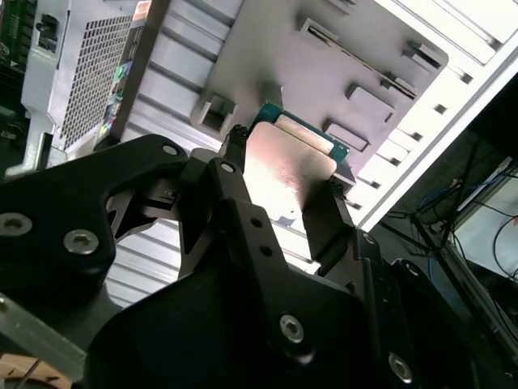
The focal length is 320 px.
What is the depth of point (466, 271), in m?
1.19
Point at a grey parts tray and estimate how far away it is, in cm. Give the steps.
Position in the image: (338, 62)
Edge pixels: (227, 38), (401, 119)
Apparent size = sqrt((401 - 227)^2 + (119 - 38)^2) = 192 px
True size ≈ 21.6 cm
Depth = focal length * true size / apparent size = 320 * 21.6 / 192 = 36.0 cm
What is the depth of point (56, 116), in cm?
22.0
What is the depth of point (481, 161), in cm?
130.1
